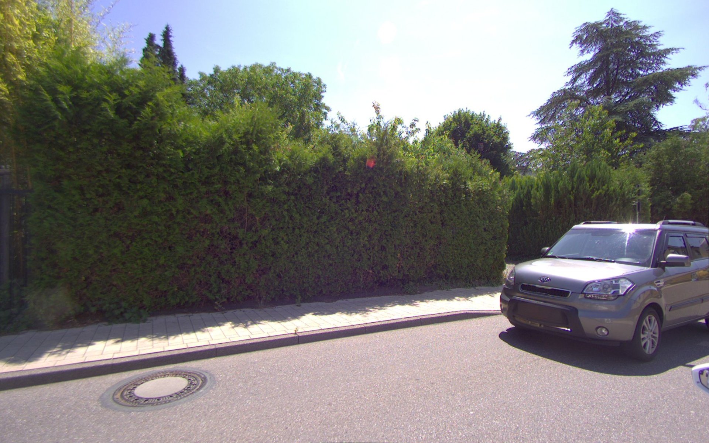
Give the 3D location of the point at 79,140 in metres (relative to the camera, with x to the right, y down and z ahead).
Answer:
(-3.67, -1.06, 4.81)

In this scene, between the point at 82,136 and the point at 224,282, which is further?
the point at 224,282

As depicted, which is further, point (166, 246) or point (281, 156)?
point (281, 156)

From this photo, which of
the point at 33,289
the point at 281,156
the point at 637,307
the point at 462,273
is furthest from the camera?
the point at 462,273

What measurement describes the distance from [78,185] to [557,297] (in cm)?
658

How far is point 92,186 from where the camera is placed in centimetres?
494

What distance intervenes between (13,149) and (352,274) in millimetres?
5540

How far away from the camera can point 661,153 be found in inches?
652

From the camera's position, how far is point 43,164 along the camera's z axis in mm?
4680

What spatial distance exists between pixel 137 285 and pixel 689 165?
2097 cm

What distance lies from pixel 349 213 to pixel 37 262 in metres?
4.64

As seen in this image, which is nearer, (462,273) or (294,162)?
(294,162)

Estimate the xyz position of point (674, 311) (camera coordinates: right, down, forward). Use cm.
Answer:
(409, 108, 469)

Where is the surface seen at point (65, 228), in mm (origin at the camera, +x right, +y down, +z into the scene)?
(-3865, 54, 4823)

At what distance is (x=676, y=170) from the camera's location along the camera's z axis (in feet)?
54.6

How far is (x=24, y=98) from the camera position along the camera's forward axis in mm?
4588

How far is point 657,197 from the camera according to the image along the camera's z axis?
16647mm

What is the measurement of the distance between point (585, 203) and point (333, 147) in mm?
10319

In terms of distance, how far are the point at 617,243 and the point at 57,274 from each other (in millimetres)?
8634

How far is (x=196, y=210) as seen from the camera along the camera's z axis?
18.6ft

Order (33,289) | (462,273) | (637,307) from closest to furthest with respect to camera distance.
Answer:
(637,307)
(33,289)
(462,273)

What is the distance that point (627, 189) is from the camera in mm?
12430

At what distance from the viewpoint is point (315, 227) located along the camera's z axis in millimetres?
6701
